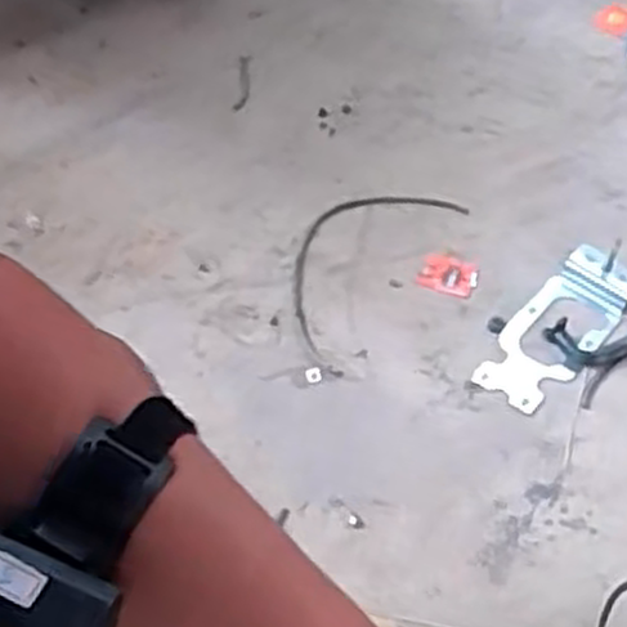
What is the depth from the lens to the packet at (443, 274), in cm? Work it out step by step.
Edge pixels: (421, 267), (477, 286)
True size parallel to the image plane ≈ 7.4 cm
Apparent size = √((477 − 421)² + (286 − 267)²) = 59 px
Focal length ≈ 1010 px
Depth = focal length × true size ÷ apparent size = 1010 × 7.4 ÷ 59 = 126.7 cm
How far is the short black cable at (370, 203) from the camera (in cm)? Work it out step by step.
Edge pixels: (448, 200), (314, 365)
True size parallel to the image plane ≈ 26.6 cm
Apparent size = √((448 − 314)² + (365 − 200)²) = 213 px
Depth = focal length × true size ÷ apparent size = 1010 × 26.6 ÷ 213 = 126.1 cm
